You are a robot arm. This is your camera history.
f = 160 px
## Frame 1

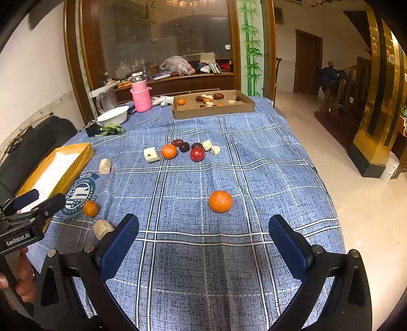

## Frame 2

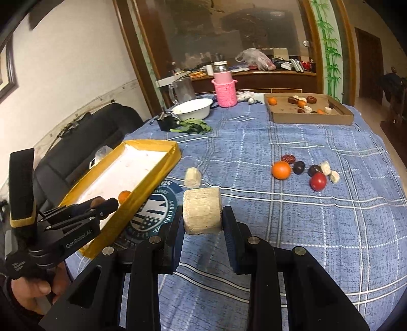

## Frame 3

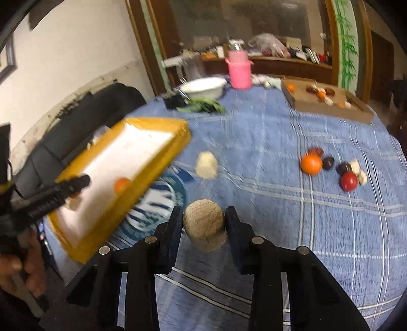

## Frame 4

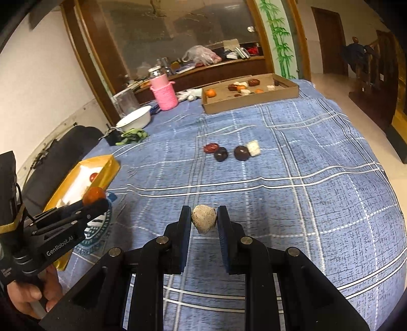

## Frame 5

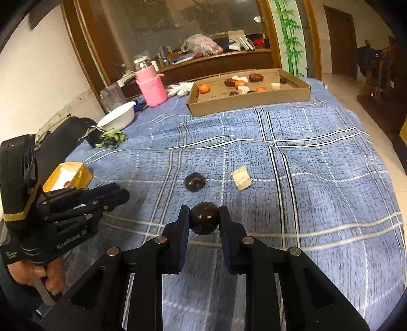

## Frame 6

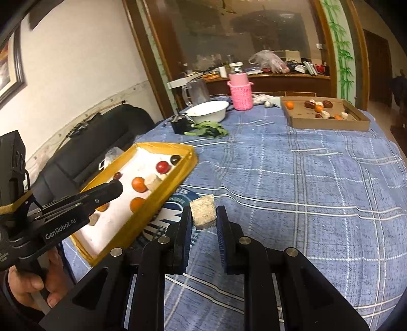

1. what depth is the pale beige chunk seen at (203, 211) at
~4 inches
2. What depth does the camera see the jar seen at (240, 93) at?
~20 inches
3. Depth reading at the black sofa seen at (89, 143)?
~36 inches
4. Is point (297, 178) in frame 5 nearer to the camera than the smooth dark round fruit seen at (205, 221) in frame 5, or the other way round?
The smooth dark round fruit seen at (205, 221) in frame 5
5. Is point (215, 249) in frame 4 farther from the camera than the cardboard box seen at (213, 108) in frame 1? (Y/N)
N
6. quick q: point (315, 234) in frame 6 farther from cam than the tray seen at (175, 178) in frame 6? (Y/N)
N
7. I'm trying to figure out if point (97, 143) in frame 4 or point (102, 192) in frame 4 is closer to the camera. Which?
Point (102, 192) in frame 4
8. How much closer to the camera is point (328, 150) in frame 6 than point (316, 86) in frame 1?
109 inches
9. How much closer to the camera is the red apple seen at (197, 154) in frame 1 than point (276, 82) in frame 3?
5 inches
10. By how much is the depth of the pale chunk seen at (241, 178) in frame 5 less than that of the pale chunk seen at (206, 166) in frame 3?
2 inches
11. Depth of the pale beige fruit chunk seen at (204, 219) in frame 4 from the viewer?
~4 inches
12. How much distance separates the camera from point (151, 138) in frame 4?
~16 inches
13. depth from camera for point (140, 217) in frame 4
~9 inches
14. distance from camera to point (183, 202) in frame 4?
~9 inches
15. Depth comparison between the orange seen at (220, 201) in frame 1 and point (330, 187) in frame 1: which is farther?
Point (330, 187) in frame 1
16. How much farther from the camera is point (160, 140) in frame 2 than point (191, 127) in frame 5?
3 inches
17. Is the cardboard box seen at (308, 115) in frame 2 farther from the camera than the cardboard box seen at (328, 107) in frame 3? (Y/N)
Y
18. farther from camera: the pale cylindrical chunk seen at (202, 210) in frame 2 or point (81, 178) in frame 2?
Point (81, 178) in frame 2
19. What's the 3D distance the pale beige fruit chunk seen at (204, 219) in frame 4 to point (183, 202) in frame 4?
~5 inches
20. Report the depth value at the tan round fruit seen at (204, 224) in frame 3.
~4 inches
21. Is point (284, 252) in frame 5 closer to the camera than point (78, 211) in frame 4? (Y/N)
Y
